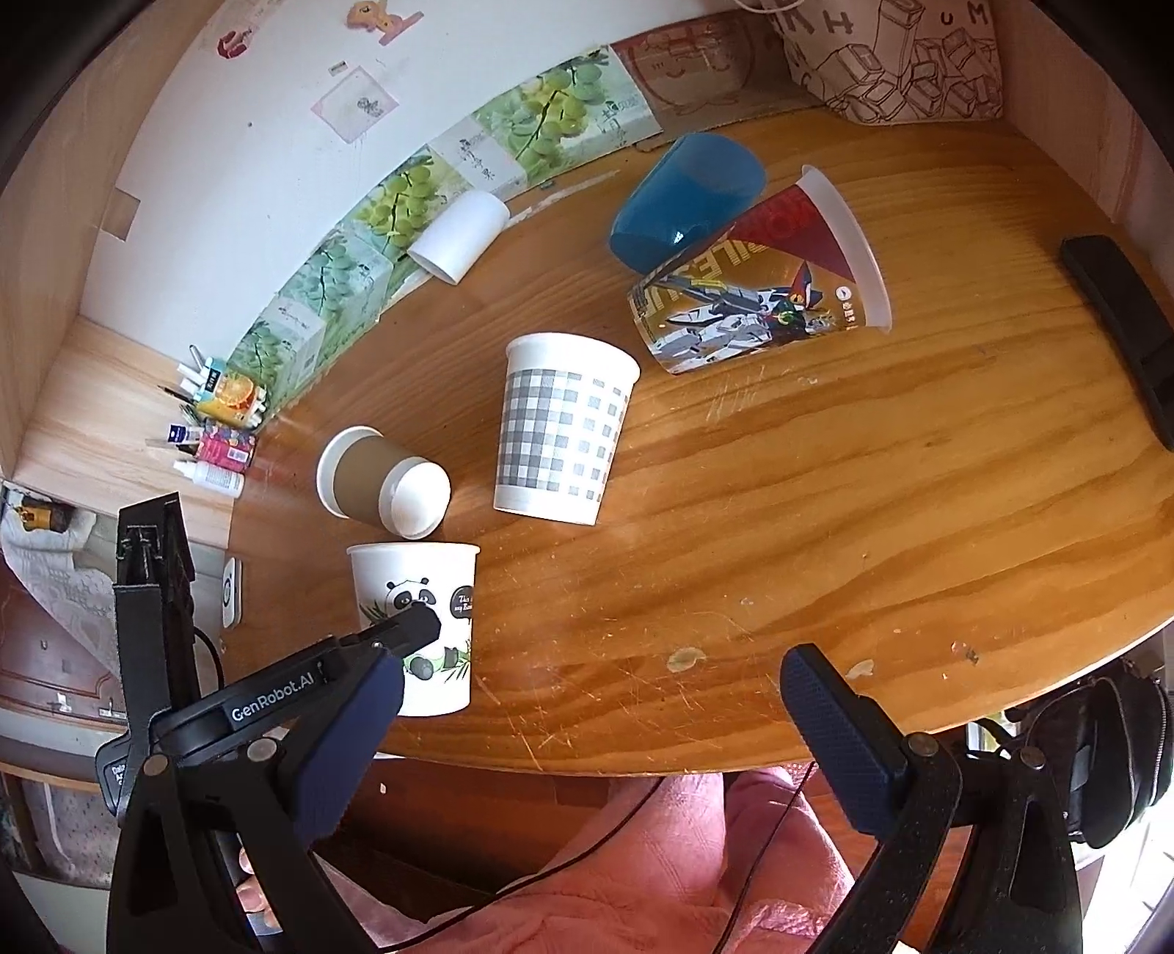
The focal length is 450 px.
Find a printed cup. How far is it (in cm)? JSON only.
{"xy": [569, 385], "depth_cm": 19.9}
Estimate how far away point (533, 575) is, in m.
0.253
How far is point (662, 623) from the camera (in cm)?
21.1
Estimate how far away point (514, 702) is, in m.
0.239
